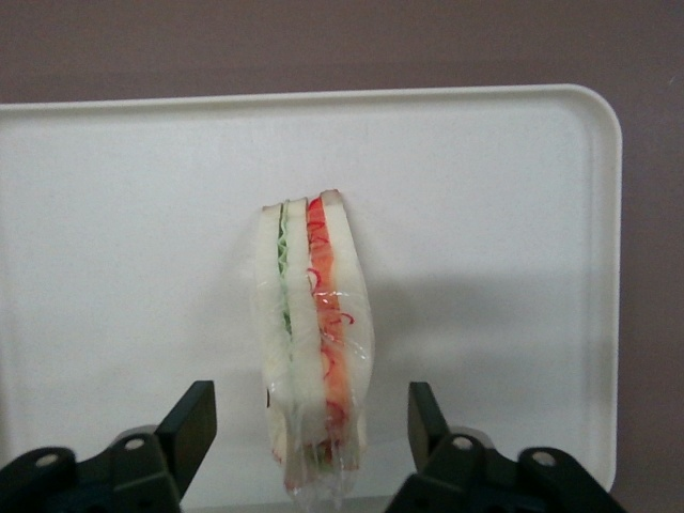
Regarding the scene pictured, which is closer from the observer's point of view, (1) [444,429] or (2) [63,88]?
(1) [444,429]

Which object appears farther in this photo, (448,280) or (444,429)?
(448,280)

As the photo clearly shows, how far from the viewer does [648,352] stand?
0.851 feet

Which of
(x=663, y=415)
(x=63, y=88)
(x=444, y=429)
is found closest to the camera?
(x=444, y=429)

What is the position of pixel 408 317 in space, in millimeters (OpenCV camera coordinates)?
(39, 34, 251)

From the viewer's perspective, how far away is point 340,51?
236mm

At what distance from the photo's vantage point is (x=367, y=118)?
0.239 meters

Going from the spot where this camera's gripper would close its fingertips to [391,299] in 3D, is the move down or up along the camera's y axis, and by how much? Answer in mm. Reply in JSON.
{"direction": "up", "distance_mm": 30}

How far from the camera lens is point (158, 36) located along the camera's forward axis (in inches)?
9.12

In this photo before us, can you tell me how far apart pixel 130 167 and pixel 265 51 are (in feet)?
0.333

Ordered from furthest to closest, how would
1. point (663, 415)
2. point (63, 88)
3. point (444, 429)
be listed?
1. point (663, 415)
2. point (63, 88)
3. point (444, 429)

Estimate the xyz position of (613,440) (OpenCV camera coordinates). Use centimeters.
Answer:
(16.9, 11.3, 25.9)

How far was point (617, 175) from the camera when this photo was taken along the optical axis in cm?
24.3

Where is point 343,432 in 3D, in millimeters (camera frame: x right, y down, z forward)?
(0, 65, 157)

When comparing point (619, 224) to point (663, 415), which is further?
point (663, 415)

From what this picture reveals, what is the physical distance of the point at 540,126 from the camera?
9.56 inches

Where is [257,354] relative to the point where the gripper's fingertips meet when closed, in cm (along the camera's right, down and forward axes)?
(-4.1, 0.3, 8.6)

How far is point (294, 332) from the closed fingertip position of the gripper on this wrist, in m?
0.028

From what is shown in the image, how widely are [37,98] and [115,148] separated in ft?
0.166

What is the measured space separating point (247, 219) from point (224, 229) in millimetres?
14

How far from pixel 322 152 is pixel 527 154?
0.121 meters

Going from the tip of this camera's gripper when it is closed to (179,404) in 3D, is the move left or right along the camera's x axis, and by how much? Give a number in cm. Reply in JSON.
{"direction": "left", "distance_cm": 4.1}

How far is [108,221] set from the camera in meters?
0.239

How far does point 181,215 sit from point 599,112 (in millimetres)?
250

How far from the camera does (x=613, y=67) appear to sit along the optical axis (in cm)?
24.2

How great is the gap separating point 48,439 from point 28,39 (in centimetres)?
23.2

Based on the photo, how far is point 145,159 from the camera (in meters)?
0.237
